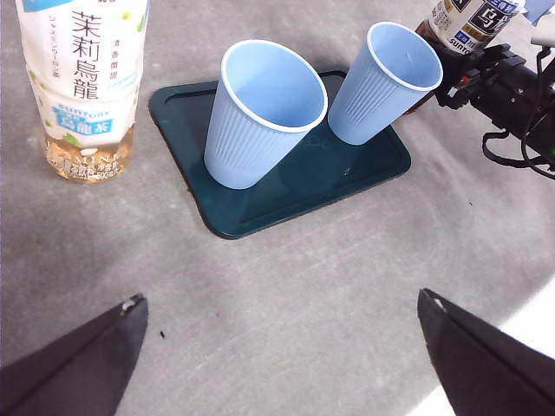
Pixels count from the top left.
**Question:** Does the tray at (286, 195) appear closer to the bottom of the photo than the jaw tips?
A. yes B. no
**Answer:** B

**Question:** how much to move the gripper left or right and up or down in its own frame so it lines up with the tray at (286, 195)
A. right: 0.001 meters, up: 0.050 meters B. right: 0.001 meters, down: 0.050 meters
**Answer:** B

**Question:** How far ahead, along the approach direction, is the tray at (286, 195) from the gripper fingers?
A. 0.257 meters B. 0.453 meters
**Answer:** A

